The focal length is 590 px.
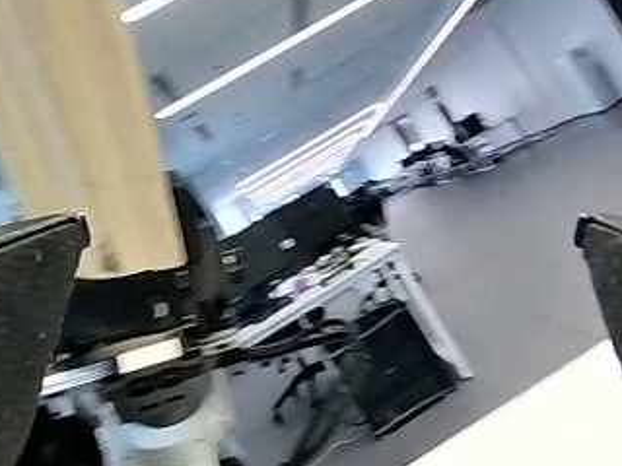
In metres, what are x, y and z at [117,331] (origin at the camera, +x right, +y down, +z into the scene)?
(-0.087, 0.044, 0.275)

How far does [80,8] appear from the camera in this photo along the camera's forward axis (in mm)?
204

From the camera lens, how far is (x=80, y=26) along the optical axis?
205 millimetres

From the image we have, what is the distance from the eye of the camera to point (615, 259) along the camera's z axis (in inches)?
3.20

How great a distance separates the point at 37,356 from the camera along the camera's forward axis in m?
0.086

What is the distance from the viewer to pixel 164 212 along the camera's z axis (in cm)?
23.7

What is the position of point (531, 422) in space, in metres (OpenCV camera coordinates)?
(0.247, 0.211, 0.665)

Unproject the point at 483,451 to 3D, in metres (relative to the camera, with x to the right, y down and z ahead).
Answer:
(0.194, 0.245, 0.674)

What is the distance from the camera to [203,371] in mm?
300

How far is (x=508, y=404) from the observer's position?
0.727 meters

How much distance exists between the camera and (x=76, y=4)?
0.203m

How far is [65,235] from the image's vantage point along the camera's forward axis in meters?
0.092
